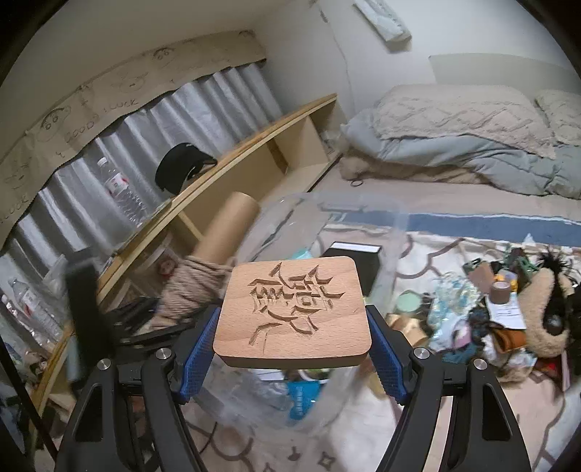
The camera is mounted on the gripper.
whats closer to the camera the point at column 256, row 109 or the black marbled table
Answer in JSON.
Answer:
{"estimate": null}
